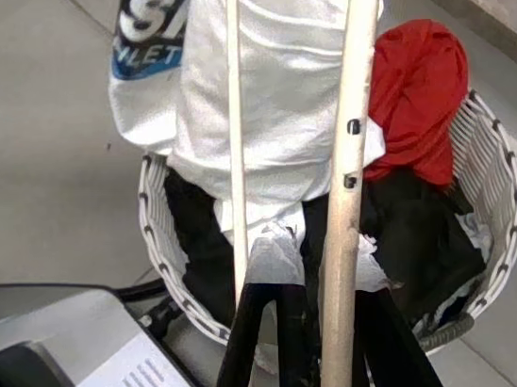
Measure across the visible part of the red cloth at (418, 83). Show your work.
Real size ≈ 14.0 cm
Edges: (411, 167), (425, 20)
Size in pixels = √((425 − 411)² + (167 − 20)²) = 148 px
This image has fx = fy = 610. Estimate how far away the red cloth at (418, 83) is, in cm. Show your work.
Distance from the camera = focal length × real size ÷ size in pixels = 610 × 14.0 ÷ 148 = 57.7 cm
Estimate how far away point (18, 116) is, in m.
1.015
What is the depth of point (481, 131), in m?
0.617
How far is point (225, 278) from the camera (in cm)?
58.5
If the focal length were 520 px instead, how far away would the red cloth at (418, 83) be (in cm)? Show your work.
Distance from the camera = focal length × real size ÷ size in pixels = 520 × 14.0 ÷ 148 = 49.2 cm
